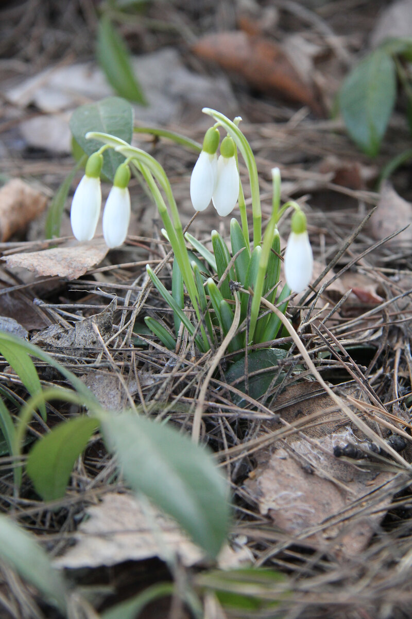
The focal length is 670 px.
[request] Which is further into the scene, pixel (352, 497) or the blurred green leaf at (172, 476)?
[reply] pixel (352, 497)
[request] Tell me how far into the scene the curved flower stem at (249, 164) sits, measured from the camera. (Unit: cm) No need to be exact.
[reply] 19 centimetres
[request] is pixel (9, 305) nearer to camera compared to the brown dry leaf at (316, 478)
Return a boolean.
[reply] false
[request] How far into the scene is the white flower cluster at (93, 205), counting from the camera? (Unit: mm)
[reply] 179 millimetres
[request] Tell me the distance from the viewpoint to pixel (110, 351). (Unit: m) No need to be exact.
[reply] 0.21 metres
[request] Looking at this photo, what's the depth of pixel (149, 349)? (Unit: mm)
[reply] 218 millimetres
